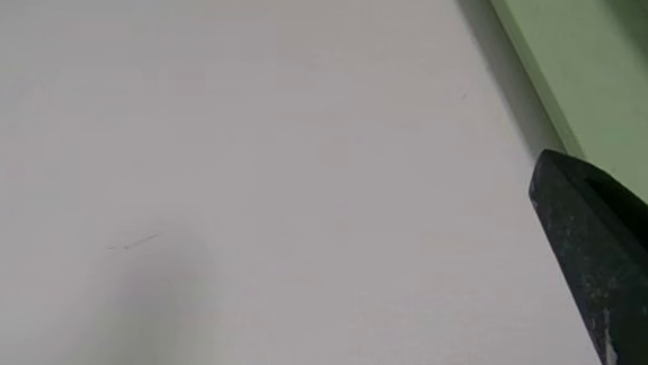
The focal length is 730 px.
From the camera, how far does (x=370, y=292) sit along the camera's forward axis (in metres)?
0.24

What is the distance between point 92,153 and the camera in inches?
9.35

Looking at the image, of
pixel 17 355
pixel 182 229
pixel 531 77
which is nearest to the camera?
pixel 17 355

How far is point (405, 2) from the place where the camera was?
28.7 centimetres

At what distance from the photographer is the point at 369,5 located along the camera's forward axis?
0.930 feet

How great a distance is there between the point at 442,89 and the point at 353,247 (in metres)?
0.07

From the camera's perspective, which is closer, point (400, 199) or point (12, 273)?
point (12, 273)

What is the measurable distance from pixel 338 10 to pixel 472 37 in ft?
0.17

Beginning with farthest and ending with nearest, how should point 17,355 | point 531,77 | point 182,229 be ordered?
point 531,77, point 182,229, point 17,355

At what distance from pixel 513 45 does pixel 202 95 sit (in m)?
0.12

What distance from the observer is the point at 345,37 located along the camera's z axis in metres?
0.28

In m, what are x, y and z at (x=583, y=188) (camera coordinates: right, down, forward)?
(0.037, 0.001, 0.114)

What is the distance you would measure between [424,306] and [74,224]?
0.376 ft

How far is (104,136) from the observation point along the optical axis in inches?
9.49

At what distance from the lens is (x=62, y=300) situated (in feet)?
0.71

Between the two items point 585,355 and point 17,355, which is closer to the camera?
point 17,355

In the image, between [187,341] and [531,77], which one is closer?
[187,341]

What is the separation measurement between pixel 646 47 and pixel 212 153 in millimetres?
168

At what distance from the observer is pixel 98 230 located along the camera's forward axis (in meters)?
0.23

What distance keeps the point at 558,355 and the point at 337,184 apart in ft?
0.28

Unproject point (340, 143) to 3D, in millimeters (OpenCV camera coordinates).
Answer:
(4, -13, 256)

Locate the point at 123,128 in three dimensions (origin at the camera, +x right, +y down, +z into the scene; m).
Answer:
(-0.070, -0.018, 0.244)

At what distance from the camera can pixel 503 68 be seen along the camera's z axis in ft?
0.93
